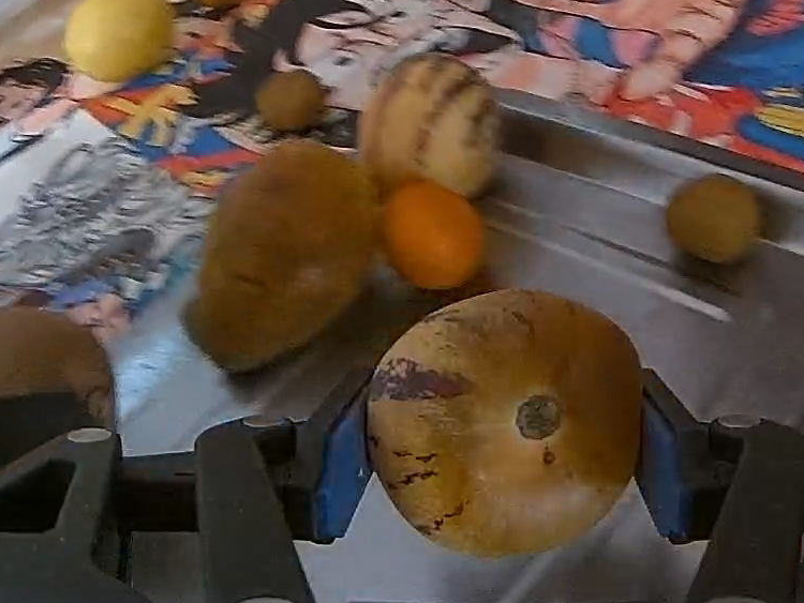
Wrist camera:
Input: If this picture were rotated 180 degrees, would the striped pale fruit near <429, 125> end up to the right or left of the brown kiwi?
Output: left
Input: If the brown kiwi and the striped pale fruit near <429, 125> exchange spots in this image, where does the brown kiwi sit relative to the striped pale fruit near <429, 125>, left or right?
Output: right
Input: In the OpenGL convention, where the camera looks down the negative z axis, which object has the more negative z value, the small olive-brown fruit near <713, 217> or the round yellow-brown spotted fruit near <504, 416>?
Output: the small olive-brown fruit
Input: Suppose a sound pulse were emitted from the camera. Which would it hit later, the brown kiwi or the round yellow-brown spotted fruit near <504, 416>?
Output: the brown kiwi
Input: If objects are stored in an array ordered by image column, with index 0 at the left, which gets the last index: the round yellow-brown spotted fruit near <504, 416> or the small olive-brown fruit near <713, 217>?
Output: the small olive-brown fruit
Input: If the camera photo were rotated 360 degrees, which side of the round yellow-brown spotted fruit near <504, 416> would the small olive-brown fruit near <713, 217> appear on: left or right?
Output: right
